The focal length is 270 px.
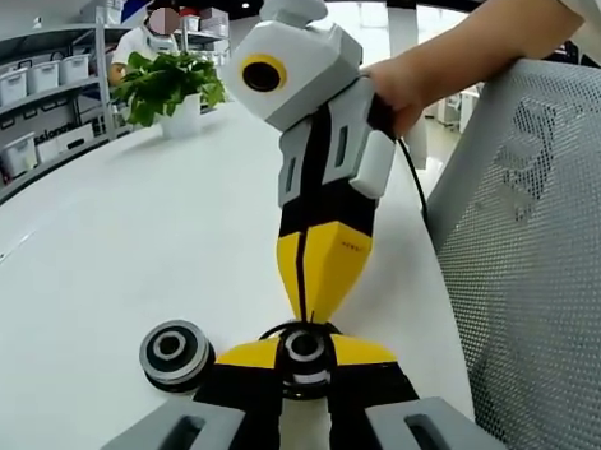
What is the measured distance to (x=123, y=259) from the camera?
0.752 ft

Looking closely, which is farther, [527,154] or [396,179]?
[396,179]

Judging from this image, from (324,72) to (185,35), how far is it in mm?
3590

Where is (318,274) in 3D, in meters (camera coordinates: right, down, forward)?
(0.008, 0.022, 0.119)

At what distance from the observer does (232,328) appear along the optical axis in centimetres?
16.0

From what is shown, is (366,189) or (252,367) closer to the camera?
(252,367)

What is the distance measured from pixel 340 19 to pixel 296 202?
5.586m

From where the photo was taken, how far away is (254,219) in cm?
27.5

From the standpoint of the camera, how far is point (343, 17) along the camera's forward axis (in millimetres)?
4020

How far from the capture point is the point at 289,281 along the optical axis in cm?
13.8

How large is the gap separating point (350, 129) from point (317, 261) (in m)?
0.068

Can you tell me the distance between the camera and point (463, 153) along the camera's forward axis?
8.90 inches

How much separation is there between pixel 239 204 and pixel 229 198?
27mm

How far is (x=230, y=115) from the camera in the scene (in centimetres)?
106.8

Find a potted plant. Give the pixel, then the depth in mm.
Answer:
[162, 87], 632 mm

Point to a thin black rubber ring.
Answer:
(280, 328)

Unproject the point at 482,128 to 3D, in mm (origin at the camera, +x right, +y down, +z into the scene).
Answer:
(173, -92, 203)

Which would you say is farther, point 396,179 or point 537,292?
point 396,179

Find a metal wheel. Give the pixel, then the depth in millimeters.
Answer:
(305,358), 114 millimeters

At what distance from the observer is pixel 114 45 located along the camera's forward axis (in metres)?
1.909
